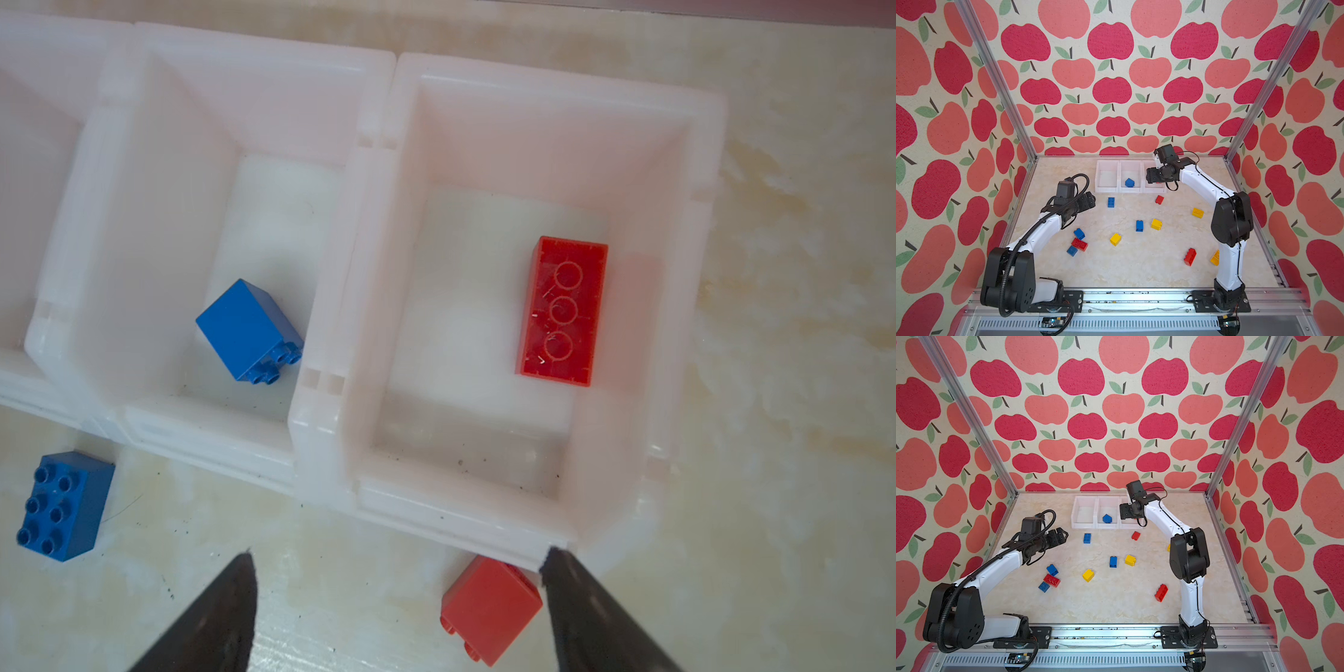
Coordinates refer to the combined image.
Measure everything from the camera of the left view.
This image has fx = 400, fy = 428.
the oblong red lego at pixel (562, 310) width estimate	1.3 inches.
the oblong red lego at pixel (562, 310) longest visible dimension	2.5 inches.
depth to the small red lego at pixel (491, 609)	7.6 inches.
